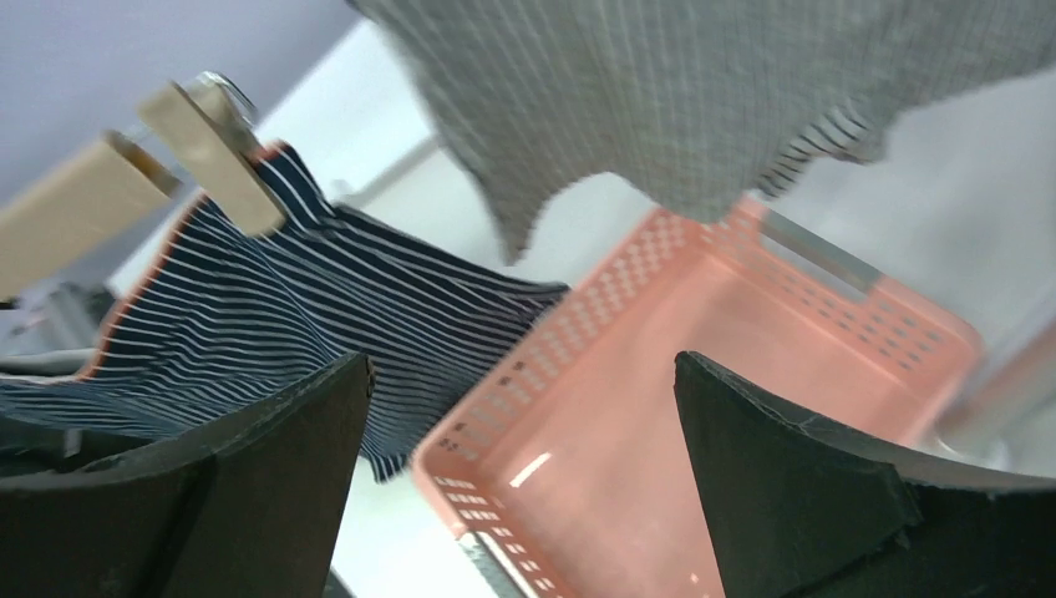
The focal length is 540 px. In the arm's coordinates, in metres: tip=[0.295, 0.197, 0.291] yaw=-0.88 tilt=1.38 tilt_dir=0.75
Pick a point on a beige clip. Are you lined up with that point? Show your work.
Beige clip: pixel (173, 117)
Going straight down, the gripper lands at: (631, 496)
Error right in the picture ≈ -0.107 m
Error up in the picture ≈ 0.081 m
Picture right, in the arm's axes = (cos(yaw), sin(yaw)) = (cos(-0.88), sin(-0.88)) = (0.637, -0.771)
Picture up, in the arm's axes = (-sin(yaw), cos(yaw)) = (0.771, 0.637)
Move = error right · picture right + error up · picture up = -0.107 · (0.637, -0.771) + 0.081 · (0.771, 0.637) = (-0.006, 0.134) m
New position = tip + move = (0.295, 0.197) + (-0.006, 0.134) = (0.289, 0.331) m
Length of the move = √((-0.006)² + 0.134²) = 0.134 m
Lined up (within 0.02 m)? 0.134 ≥ 0.02, so no
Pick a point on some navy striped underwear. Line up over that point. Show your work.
Navy striped underwear: pixel (247, 310)
Going straight down, the gripper lands at: (631, 496)
Error right in the picture ≈ -0.148 m
Error up in the picture ≈ 0.058 m
Picture right, in the arm's axes = (cos(yaw), sin(yaw)) = (cos(-0.88), sin(-0.88)) = (0.637, -0.771)
Picture up, in the arm's axes = (-sin(yaw), cos(yaw)) = (0.771, 0.637)
Move = error right · picture right + error up · picture up = -0.148 · (0.637, -0.771) + 0.058 · (0.771, 0.637) = (-0.050, 0.151) m
New position = tip + move = (0.295, 0.197) + (-0.050, 0.151) = (0.245, 0.348) m
Length of the move = √((-0.050)² + 0.151²) = 0.159 m
Lined up before moving (within 0.02 m)? 0.159 ≥ 0.02, so no
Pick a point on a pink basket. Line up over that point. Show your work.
Pink basket: pixel (556, 476)
Going straight down, the gripper lands at: (631, 496)
Error right in the picture ≈ -0.056 m
Error up in the picture ≈ 0.016 m
Picture right, in the arm's axes = (cos(yaw), sin(yaw)) = (cos(-0.88), sin(-0.88)) = (0.637, -0.771)
Picture up, in the arm's axes = (-sin(yaw), cos(yaw)) = (0.771, 0.637)
Move = error right · picture right + error up · picture up = -0.056 · (0.637, -0.771) + 0.016 · (0.771, 0.637) = (-0.023, 0.053) m
New position = tip + move = (0.295, 0.197) + (-0.023, 0.053) = (0.272, 0.250) m
Length of the move = √((-0.023)² + 0.053²) = 0.058 m
Lined up before moving (within 0.02 m)? 0.058 ≥ 0.02, so no
